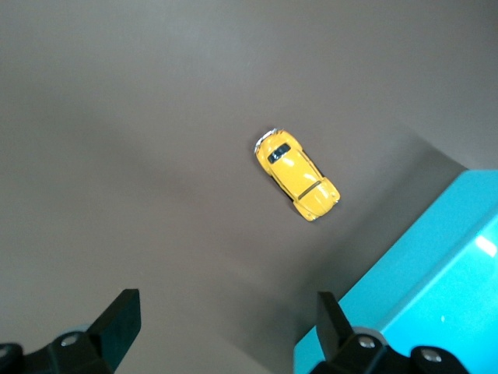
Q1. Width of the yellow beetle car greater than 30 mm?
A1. Yes

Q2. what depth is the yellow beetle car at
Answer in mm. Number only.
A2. 313

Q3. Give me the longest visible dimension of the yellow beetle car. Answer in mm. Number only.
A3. 110

